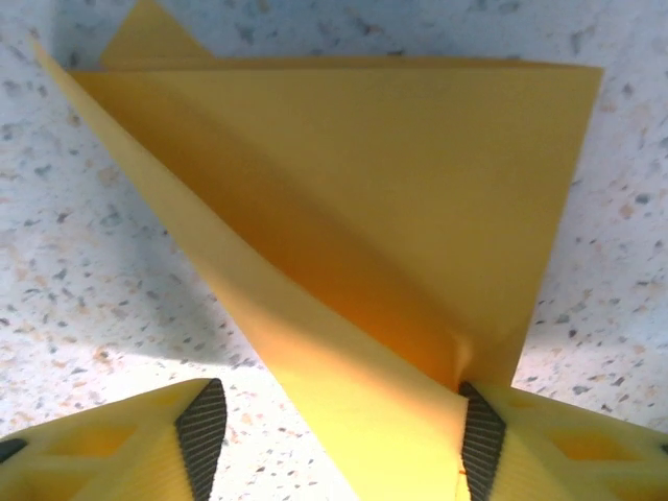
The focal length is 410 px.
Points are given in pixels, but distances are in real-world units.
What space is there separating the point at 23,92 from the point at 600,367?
0.142 metres

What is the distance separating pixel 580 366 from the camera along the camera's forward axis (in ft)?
0.344

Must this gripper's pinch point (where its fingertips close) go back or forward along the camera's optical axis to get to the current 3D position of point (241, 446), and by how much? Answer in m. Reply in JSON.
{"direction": "forward", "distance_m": 0.024}

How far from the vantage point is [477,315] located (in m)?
0.089

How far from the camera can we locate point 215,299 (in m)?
0.093

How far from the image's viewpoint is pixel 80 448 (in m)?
0.066

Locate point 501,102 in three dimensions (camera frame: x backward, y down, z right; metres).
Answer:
(-0.069, -0.025, 0.029)

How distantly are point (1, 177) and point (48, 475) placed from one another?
56 mm

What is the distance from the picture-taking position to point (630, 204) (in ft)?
0.273

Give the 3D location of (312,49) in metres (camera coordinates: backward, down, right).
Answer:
(-0.069, -0.034, -0.004)

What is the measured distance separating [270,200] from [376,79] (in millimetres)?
29

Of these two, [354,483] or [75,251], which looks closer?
[75,251]

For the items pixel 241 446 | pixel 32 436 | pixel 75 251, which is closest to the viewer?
pixel 32 436

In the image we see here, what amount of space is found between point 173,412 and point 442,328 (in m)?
0.057

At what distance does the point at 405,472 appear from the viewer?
11.4cm

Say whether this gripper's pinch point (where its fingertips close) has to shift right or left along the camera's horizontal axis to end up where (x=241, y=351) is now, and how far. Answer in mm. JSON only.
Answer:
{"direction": "left", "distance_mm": 24}

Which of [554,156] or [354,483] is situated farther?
[354,483]

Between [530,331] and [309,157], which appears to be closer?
[309,157]

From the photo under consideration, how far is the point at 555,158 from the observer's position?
74 mm

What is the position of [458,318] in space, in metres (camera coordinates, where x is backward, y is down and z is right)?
(-0.089, 0.015, 0.027)

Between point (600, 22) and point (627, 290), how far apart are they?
59mm

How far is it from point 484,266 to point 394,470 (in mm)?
68

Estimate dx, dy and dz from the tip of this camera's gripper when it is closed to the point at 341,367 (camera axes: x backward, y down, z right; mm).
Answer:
(-1, -7, 1)

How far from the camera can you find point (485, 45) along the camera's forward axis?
6.9 centimetres

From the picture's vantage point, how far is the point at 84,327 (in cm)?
9.6

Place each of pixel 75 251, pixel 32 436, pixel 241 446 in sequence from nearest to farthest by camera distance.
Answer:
pixel 32 436
pixel 75 251
pixel 241 446

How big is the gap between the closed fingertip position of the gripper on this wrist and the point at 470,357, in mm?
32
